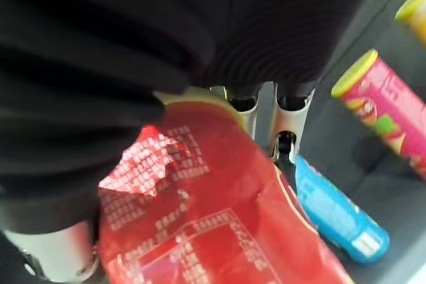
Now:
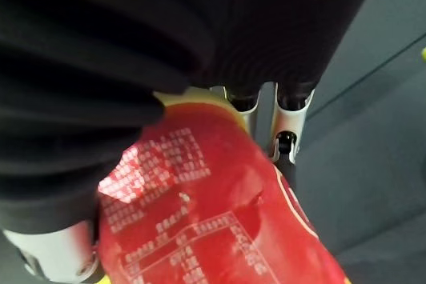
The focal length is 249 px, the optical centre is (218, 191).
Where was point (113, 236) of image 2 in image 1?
moved
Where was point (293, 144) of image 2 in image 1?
on the gripper
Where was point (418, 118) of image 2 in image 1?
hidden
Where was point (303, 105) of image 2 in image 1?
on the gripper
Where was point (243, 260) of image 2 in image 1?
moved
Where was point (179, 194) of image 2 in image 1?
moved
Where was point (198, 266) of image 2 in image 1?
moved
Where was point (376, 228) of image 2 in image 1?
hidden
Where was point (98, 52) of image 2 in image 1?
on the gripper
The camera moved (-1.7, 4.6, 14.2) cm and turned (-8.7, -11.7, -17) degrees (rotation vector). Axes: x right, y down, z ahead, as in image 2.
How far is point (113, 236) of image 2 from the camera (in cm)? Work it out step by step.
In image 1: it moved, so can't triangulate
Depth ≈ 8.3 cm
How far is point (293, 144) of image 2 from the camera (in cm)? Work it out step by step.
In image 1: it moves with the camera, so can't triangulate
Depth ≈ 13.9 cm
